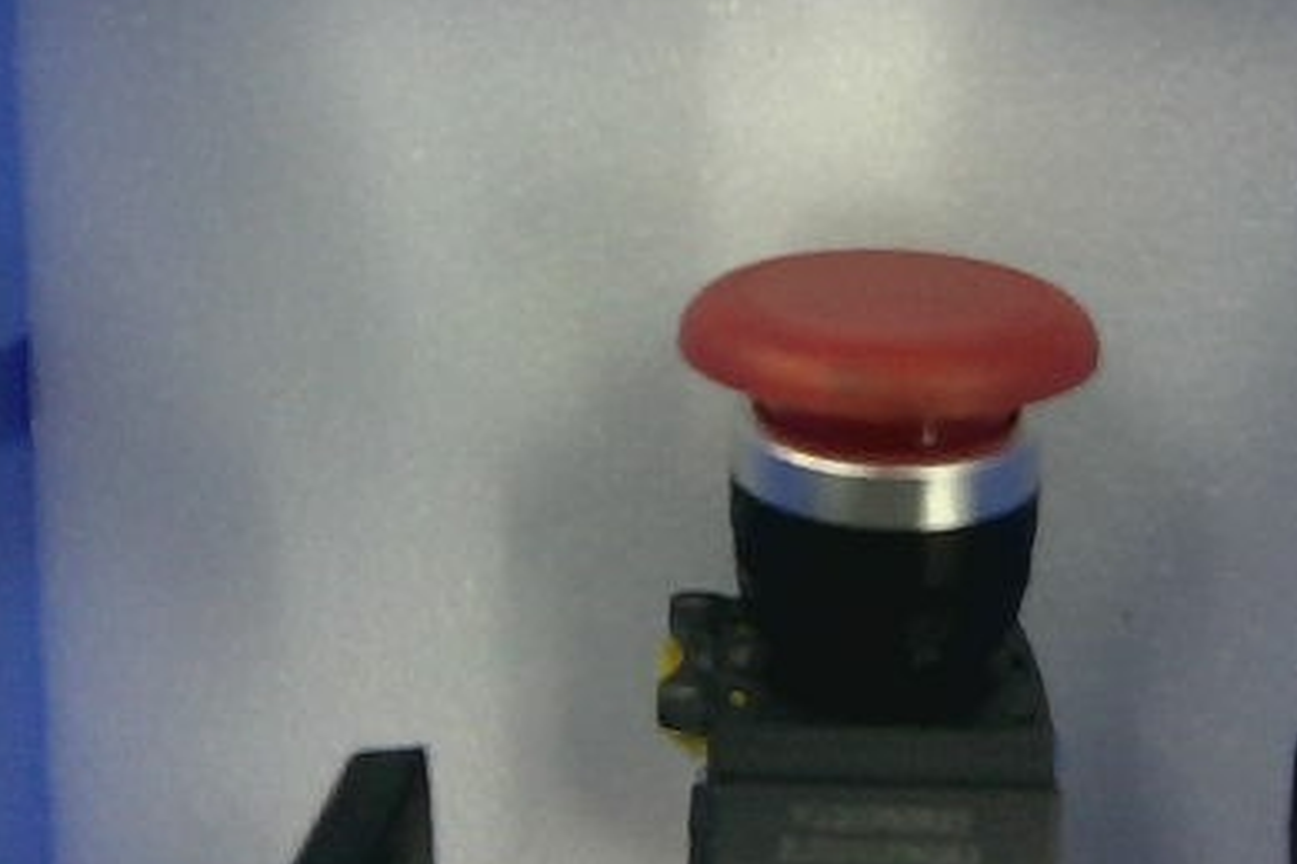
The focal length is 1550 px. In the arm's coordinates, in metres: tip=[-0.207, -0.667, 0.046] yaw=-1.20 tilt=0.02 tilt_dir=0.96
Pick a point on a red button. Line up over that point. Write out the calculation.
Red button: at (871, 351)
Where the gripper would land: (854, 792)
Offset right in the picture ≈ 0.002 m
Offset up in the picture ≈ 0.049 m
Picture right, in the arm's axes = (cos(yaw), sin(yaw)) = (cos(-1.20), sin(-1.20)) = (0.362, -0.932)
Picture up, in the arm's axes = (-sin(yaw), cos(yaw)) = (0.932, 0.362)
Move = offset right * picture right + offset up * picture up = 0.002 * (0.362, -0.932) + 0.049 * (0.932, 0.362) = (0.046, 0.016) m
New position = tip + move = (-0.207, -0.667) + (0.046, 0.016) = (-0.161, -0.651) m
Distance to move = sqrt(0.046^2 + 0.016^2) = 0.049 m
Lined up already (within 0.02 m)? 0.049 >= 0.02, so no
